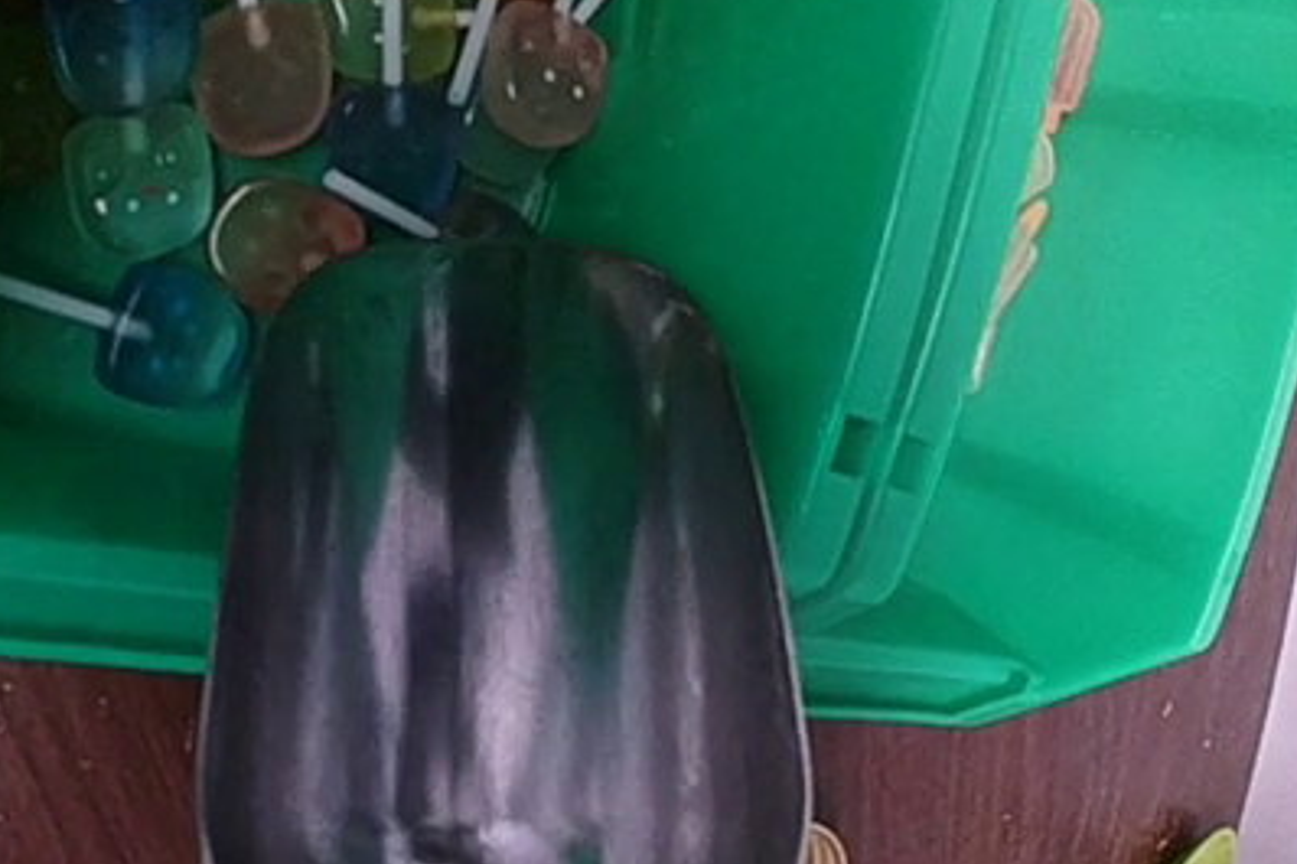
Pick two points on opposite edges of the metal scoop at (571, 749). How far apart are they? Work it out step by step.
Real span ≈ 5.7 cm
Endpoints: (203, 749), (803, 749)
Apparent span = 803 - 203 = 600 px
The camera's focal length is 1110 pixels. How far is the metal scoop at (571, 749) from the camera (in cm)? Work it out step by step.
Depth = focal length * real span / apparent span = 1110 * 5.7 / 600 = 10.5 cm
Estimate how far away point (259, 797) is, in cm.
9.6
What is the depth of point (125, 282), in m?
0.148
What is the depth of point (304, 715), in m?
0.099
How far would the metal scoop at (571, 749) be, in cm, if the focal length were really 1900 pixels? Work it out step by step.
Depth = focal length * real span / apparent span = 1900 * 5.7 / 600 = 18.1 cm
